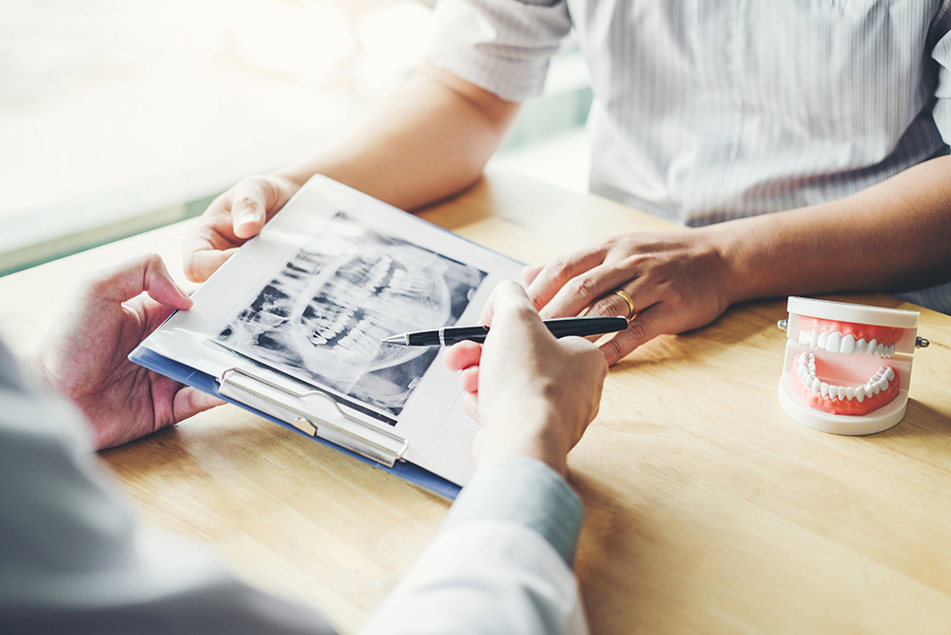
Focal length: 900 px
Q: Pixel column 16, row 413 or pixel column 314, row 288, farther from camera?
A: Pixel column 314, row 288.
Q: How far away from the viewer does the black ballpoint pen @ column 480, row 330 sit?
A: Approx. 493 millimetres.
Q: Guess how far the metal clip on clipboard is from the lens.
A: Approx. 460 millimetres.
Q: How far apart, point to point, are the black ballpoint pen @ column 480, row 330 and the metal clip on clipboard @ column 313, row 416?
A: Approx. 102 millimetres.
